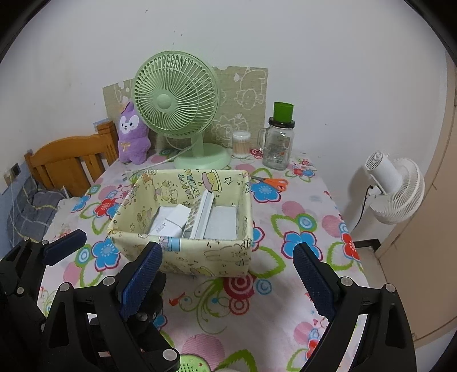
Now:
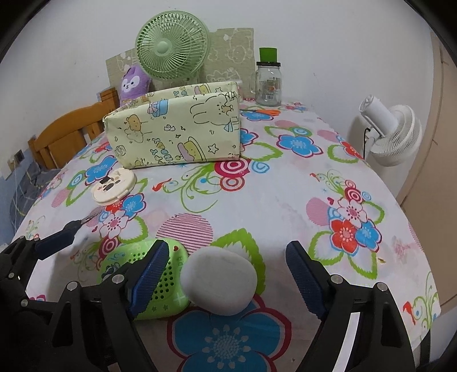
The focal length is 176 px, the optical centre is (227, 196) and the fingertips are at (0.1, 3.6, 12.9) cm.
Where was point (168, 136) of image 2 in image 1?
[181, 263]
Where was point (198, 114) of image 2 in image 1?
[211, 256]
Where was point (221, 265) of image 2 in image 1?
out of view
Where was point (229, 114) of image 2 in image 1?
[242, 256]
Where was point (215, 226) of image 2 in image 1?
[226, 347]
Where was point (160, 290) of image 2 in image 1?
out of view
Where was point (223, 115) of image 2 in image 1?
[236, 257]
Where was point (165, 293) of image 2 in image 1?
out of view
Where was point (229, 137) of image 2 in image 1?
[240, 269]
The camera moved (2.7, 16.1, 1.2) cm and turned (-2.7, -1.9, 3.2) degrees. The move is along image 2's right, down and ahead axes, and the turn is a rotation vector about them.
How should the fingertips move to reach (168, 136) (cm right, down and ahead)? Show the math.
In image 1: (181, 263)
Lens distortion: too large to triangulate
Estimated depth ≈ 21.3 cm
Right of the camera ≈ -7.7 cm
Down from the camera ≈ -7.8 cm
Offset = (right, down, depth) − fingertips = (-7.7, -7.8, 21.3) − (0.1, 3.6, 12.9) = (-7.8, -11.4, 8.4) cm
If I closed now, would that point be between the fingertips? no
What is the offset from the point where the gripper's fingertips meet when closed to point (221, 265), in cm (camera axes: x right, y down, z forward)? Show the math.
In image 1: out of view, so can't triangulate
Estimated depth ≈ 11.2 cm
Right of the camera ≈ -0.4 cm
Down from the camera ≈ 4.7 cm
Offset = (right, down, depth) − fingertips = (-0.4, 4.7, 11.2) − (0.1, 3.6, 12.9) = (-0.5, 1.1, -1.7) cm
If I closed now, would that point be between the fingertips? yes
